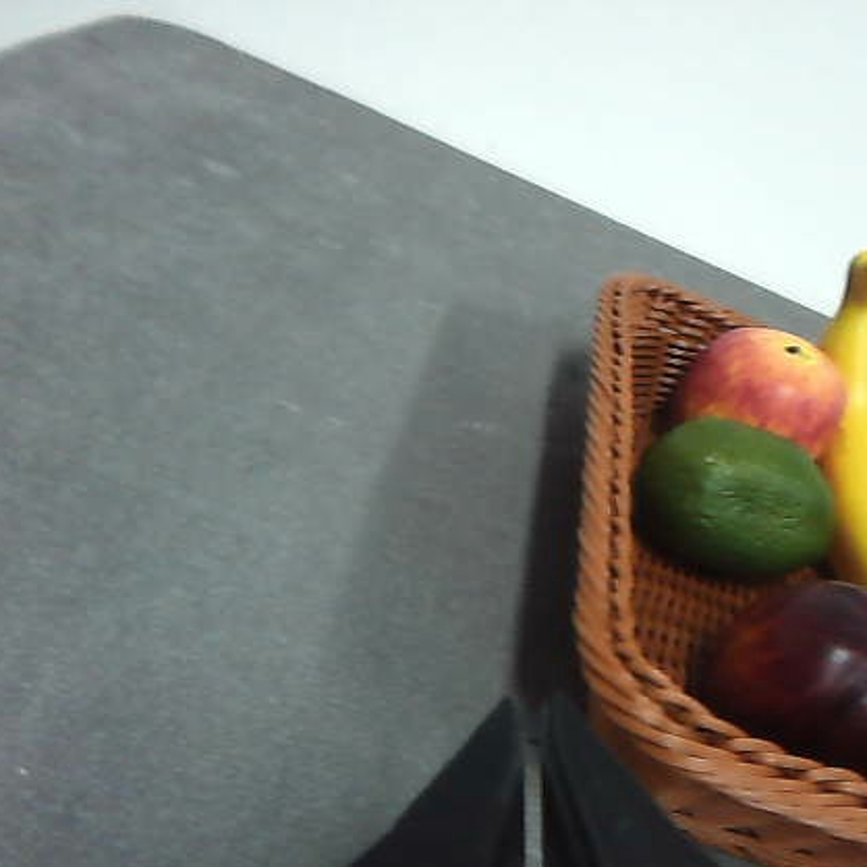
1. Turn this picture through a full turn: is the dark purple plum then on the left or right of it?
Right.
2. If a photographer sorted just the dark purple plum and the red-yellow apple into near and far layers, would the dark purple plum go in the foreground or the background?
The foreground.
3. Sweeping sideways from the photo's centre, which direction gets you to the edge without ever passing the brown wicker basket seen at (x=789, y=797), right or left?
Left.
